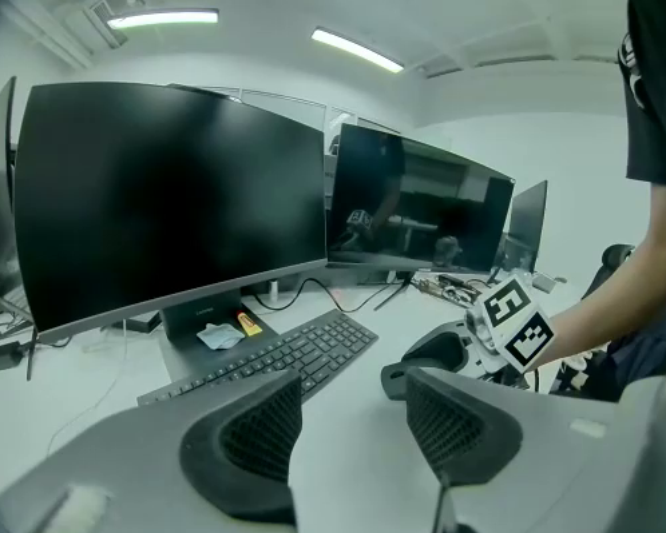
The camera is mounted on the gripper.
Pixel 516,197 vs pixel 213,191, which is nearer the lens? Answer: Pixel 213,191.
Pixel 207,241 vs pixel 355,106, which is nearer the lens? Answer: Pixel 207,241.
Pixel 344,124 vs pixel 360,257, which is nearer the lens? Answer: Pixel 344,124.
What's the depth to pixel 444,143? Answer: 264.5 centimeters.
Estimate the distance that separates pixel 207,241 and pixel 355,106. Answer: 342.9 centimeters.
